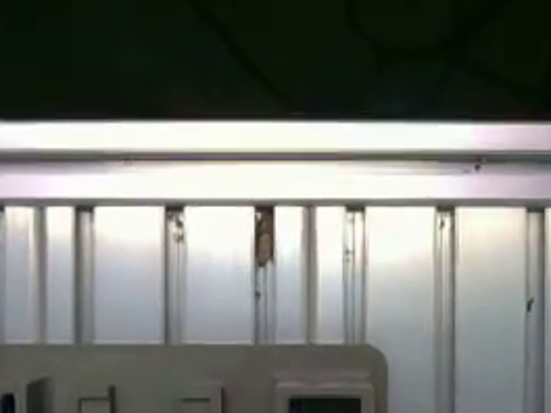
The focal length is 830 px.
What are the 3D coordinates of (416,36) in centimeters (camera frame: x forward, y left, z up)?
(122.7, -20.4, 24.3)

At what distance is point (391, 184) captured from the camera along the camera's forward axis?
1.206 ft

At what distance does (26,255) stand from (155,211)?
6.0cm

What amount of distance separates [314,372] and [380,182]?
8.8 cm

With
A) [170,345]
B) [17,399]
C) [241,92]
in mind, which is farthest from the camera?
[241,92]

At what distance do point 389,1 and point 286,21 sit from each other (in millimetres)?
150

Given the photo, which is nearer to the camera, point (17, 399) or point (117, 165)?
point (17, 399)

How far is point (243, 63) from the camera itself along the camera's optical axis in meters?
1.231

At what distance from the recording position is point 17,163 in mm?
375

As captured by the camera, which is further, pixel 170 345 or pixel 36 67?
pixel 36 67

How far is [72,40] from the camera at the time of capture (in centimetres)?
124.2

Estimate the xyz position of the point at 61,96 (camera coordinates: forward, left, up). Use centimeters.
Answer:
(123.4, 30.9, 15.6)

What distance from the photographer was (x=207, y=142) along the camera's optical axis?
1.217 feet

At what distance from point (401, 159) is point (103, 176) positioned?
132 millimetres

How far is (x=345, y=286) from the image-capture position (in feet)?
1.192

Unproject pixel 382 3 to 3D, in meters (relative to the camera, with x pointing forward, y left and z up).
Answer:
(1.233, -0.156, 0.290)

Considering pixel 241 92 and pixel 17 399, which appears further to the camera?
pixel 241 92

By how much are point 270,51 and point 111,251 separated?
2.950 feet

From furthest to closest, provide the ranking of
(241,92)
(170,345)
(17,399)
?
1. (241,92)
2. (170,345)
3. (17,399)

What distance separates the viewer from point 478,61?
1.221m

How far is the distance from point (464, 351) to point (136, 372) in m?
0.143

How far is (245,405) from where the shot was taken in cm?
34.8

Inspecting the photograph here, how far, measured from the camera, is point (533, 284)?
36.5 cm
